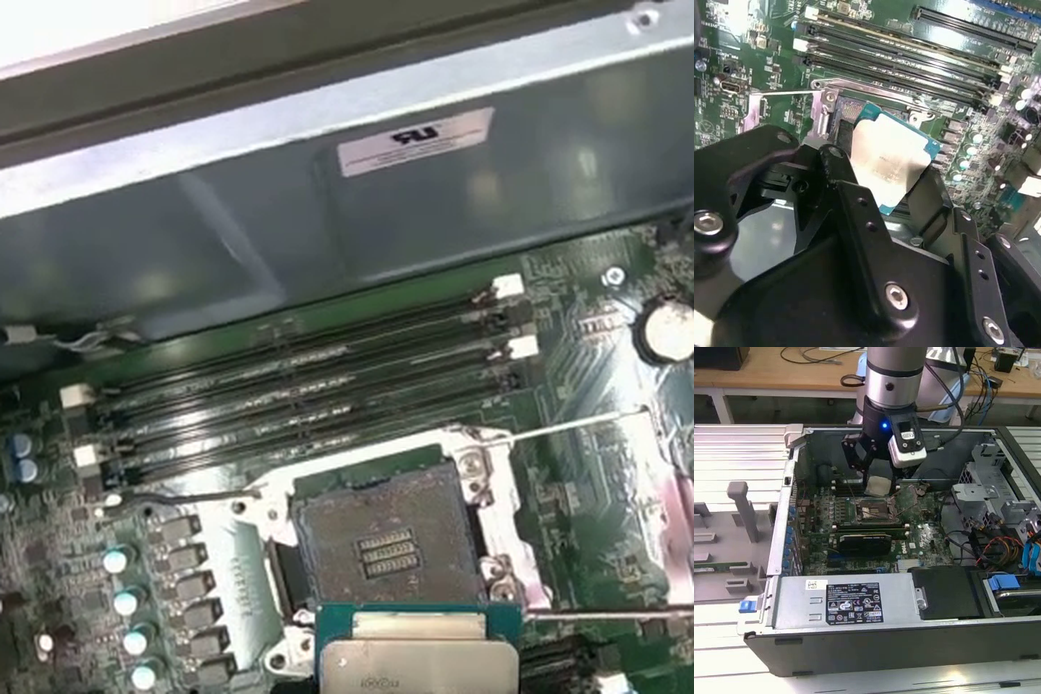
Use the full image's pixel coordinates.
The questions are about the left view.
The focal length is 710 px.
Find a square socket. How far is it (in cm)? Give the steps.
Position in the image: (378, 545)
Endpoints: (306, 569), (472, 531)
Apparent size = √((472 − 306)² + (569 − 531)²) = 170 px
Actual size ≈ 5.9 cm
Distance = focal length × actual size ÷ apparent size = 710 × 5.9 ÷ 170 = 24.6 cm
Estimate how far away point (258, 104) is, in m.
0.101
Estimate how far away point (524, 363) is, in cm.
23.6
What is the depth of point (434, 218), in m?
0.194
